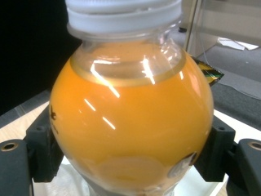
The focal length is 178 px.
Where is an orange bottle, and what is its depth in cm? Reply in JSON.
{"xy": [130, 135], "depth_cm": 5.7}
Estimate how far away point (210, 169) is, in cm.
7.9
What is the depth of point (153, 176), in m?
0.064
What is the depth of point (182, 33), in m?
2.051
